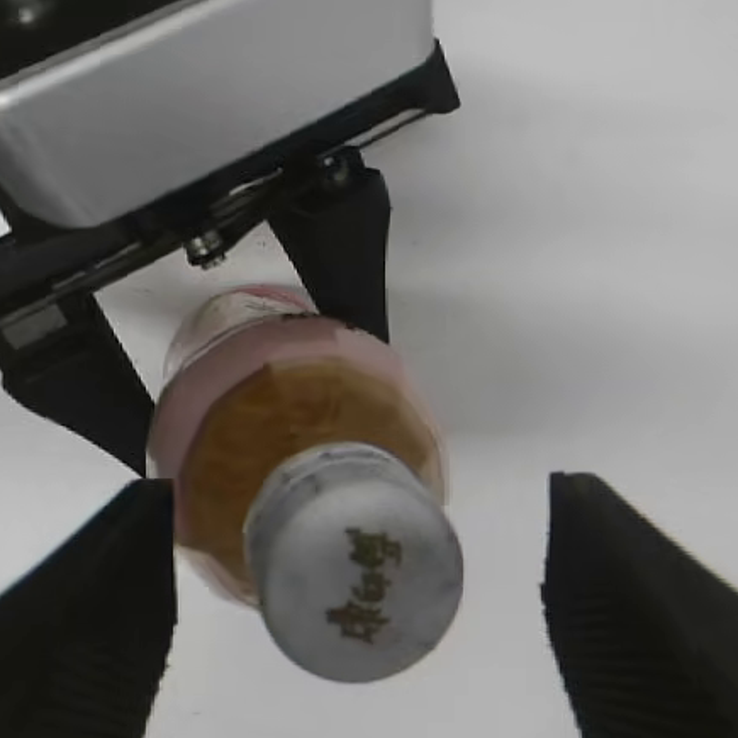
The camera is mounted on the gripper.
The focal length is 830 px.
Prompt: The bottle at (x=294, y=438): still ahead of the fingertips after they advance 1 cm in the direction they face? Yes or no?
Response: Yes

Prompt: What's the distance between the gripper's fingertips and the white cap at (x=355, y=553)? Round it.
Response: 1 cm

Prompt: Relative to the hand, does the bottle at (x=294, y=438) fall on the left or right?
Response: Left

